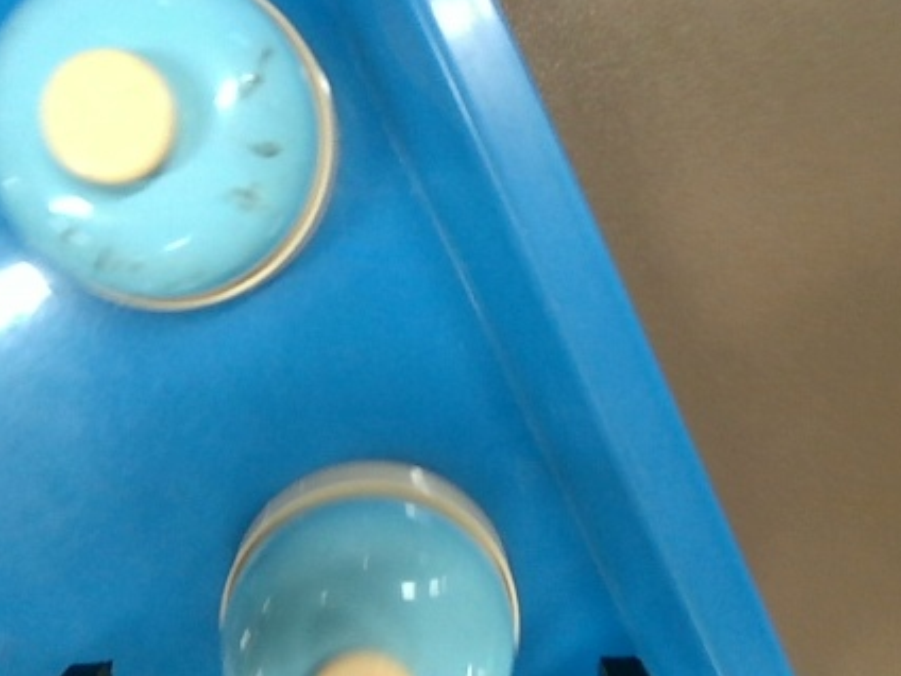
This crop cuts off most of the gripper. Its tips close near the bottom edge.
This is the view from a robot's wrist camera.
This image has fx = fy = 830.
Is the tray at 30,500 to the gripper's left or to its right?
left
Along the gripper's pointing direction, would the tray at 30,500 lie beyond a 10 millimeters advance? Reply YES or NO.
YES
